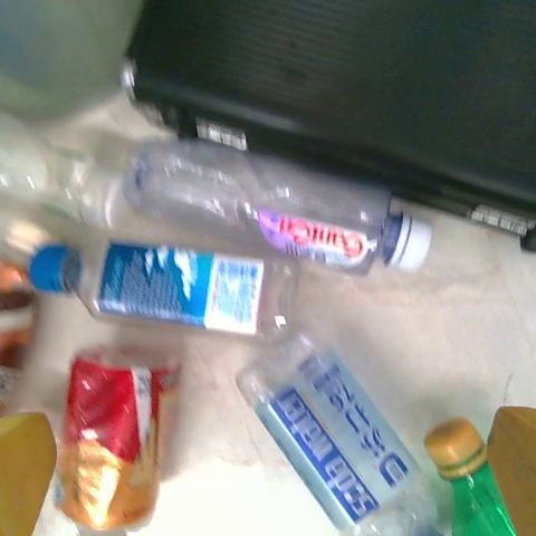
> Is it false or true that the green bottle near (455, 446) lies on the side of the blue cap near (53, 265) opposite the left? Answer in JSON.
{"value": "true"}
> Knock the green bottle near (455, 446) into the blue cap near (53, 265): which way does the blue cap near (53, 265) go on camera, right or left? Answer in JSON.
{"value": "left"}
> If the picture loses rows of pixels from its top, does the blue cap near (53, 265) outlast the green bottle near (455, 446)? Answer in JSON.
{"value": "no"}
